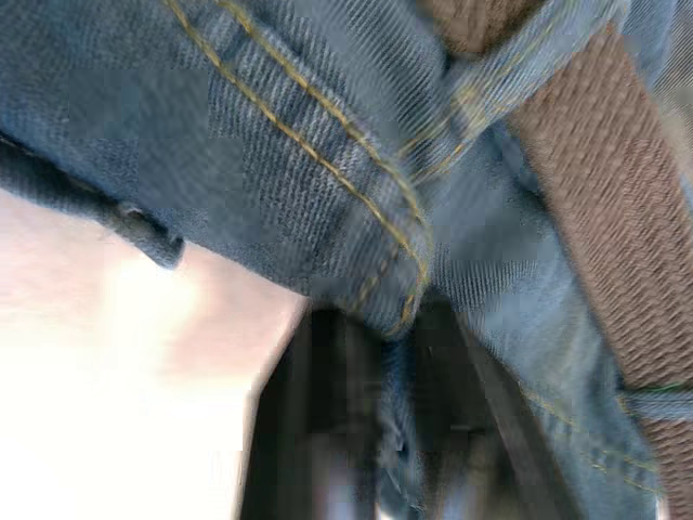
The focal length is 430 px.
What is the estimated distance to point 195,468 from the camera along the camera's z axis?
11.0 cm

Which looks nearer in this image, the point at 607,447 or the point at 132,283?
the point at 132,283

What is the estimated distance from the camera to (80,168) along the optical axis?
71 millimetres

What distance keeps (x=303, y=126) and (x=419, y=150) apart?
2.6 centimetres

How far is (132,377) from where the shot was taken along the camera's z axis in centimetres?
10.1

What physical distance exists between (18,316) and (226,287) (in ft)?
0.14

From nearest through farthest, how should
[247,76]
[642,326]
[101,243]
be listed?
[247,76], [101,243], [642,326]

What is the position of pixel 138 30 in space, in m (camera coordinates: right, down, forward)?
(-0.031, -0.034, 0.063)

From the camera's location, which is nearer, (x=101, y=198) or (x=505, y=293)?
(x=101, y=198)

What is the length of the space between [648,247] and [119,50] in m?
0.13

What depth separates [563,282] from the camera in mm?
119

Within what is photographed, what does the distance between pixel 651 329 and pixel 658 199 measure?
0.04 meters

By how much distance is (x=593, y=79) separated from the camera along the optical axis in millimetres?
95

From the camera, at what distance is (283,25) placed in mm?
65

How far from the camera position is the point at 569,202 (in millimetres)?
108

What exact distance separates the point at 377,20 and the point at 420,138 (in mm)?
22

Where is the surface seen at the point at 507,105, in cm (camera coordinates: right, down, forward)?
(3.4, -3.2, 8.8)

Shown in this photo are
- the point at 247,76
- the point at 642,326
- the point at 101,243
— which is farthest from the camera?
the point at 642,326

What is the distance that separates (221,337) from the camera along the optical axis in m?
0.11

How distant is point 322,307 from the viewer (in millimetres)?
71

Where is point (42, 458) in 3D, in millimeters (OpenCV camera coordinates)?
(-68, 46, 95)

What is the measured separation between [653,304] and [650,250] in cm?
1.8
